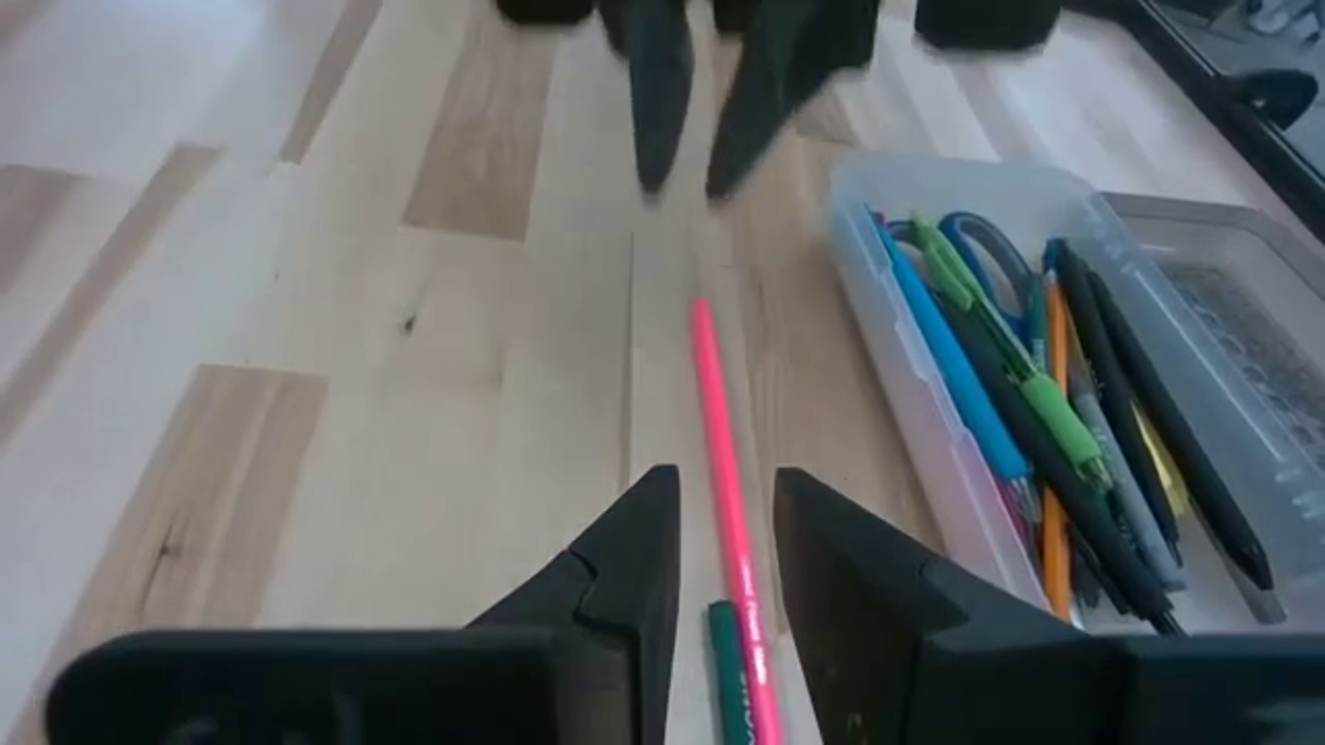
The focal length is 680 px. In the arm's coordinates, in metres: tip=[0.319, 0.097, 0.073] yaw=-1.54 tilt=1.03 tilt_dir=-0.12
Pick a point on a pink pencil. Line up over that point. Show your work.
Pink pencil: at (738, 555)
Spot straight below the gripper: (623, 649)
Gap right in the picture ≈ 0.034 m
Gap up in the picture ≈ 0.030 m
Picture right, in the arm's axes = (cos(yaw), sin(yaw)) = (cos(-1.54), sin(-1.54)) = (0.031, -1.000)
Picture up, in the arm's axes = (-sin(yaw), cos(yaw)) = (1.000, 0.031)
Move = gap right · picture right + gap up · picture up = 0.034 · (0.031, -1.000) + 0.030 · (1.000, 0.031) = (0.031, -0.033) m
New position = tip + move = (0.319, 0.097) + (0.031, -0.033) = (0.350, 0.064) m
Distance to move = √(0.031² + (-0.033)²) = 0.045 m
Lined up already (within 0.02 m)? 0.045 ≥ 0.02, so no
